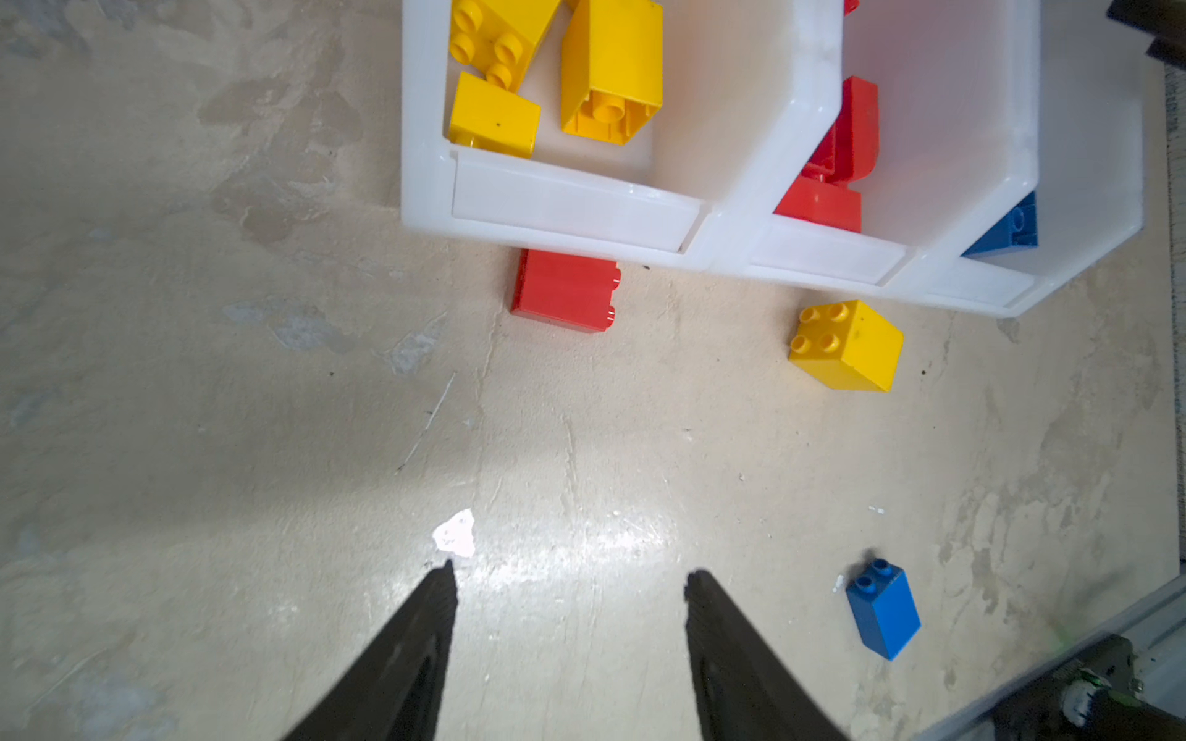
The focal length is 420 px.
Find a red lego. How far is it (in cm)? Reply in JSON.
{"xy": [565, 291], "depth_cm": 16.5}
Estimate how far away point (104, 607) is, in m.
0.126
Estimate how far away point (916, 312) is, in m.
0.268
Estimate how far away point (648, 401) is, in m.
0.195
